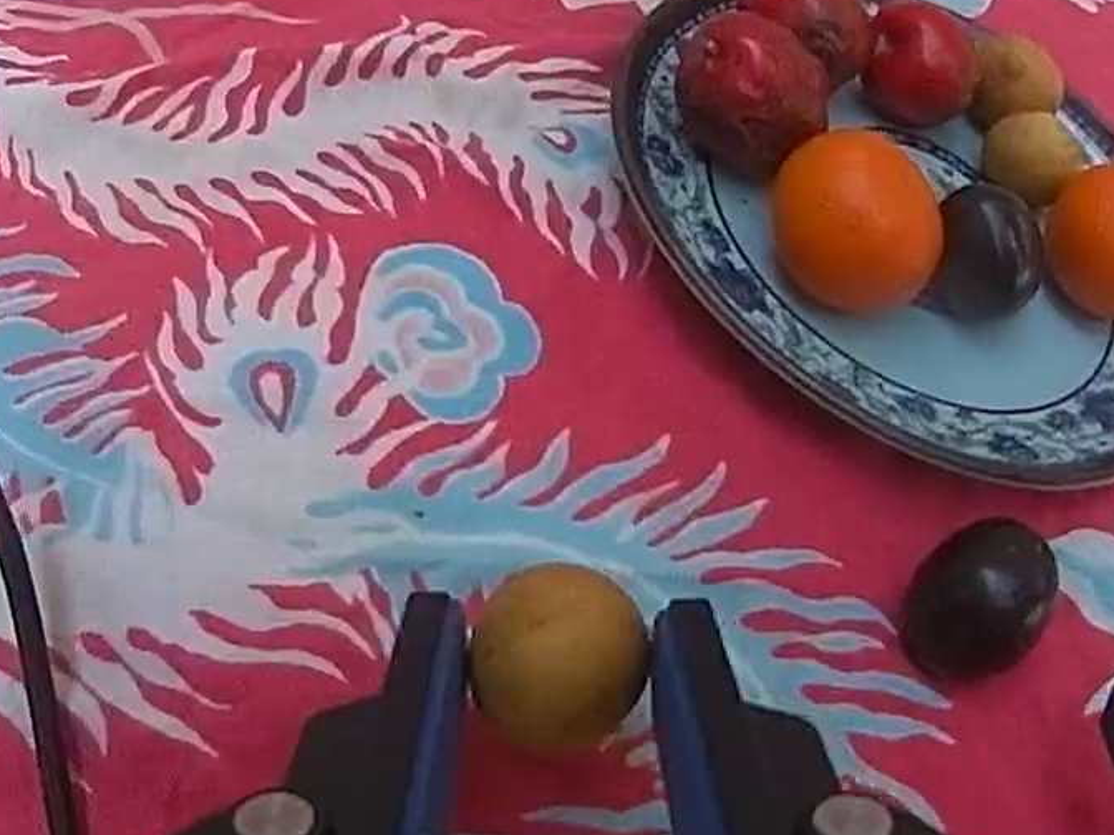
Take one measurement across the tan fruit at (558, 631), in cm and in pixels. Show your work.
True size ≈ 2.3 cm
Edges: (558, 564), (558, 751)
Size in the image = 751 - 564 = 187 px
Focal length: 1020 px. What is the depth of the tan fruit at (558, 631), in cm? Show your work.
Distance = focal length × true size / size in the image = 1020 × 2.3 / 187 = 12.5 cm
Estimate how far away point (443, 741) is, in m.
0.095
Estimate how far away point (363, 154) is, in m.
0.192
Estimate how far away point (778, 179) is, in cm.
18.2
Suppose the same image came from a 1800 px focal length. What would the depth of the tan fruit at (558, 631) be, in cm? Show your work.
Distance = focal length × true size / size in the image = 1800 × 2.3 / 187 = 22.1 cm
